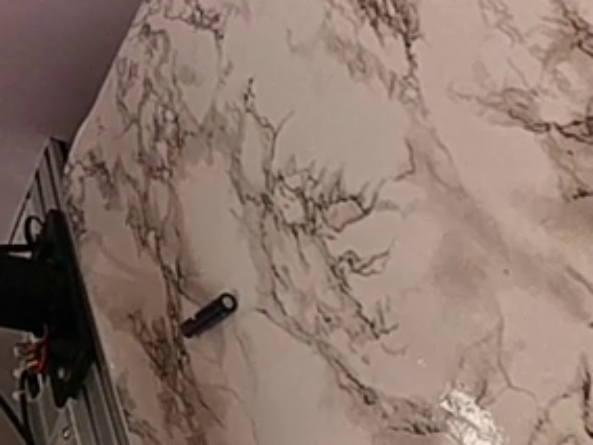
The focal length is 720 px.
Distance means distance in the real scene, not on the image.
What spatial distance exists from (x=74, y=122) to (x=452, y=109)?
21.48 inches

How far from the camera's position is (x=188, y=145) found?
1.524 feet

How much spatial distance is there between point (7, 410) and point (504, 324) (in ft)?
1.836

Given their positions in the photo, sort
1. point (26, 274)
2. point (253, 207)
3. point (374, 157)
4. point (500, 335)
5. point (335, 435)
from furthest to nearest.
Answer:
point (26, 274), point (253, 207), point (374, 157), point (335, 435), point (500, 335)

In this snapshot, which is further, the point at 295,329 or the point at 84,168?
the point at 84,168

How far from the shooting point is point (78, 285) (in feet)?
1.857

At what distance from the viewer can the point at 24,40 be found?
25.95 inches

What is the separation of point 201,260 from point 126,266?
4.23 inches

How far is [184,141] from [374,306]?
0.226m

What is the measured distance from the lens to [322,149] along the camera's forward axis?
34.7 cm

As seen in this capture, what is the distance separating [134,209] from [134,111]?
3.68 inches

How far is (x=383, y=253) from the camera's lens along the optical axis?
0.297m

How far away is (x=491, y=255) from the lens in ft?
0.826

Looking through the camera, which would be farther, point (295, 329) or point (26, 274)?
point (26, 274)

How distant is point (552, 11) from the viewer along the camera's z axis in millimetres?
251

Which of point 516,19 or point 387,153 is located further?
point 387,153

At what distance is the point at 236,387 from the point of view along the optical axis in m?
0.358

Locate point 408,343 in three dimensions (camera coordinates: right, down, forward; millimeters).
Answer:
(43, 47, 275)

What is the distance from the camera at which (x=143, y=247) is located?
48.5 centimetres

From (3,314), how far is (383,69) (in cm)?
37.8

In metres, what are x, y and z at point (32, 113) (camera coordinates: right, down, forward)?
(-0.274, -0.113, 0.709)

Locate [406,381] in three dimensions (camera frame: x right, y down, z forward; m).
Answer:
(0.042, 0.061, 0.270)

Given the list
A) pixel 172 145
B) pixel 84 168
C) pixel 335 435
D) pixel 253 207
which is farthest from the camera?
pixel 84 168
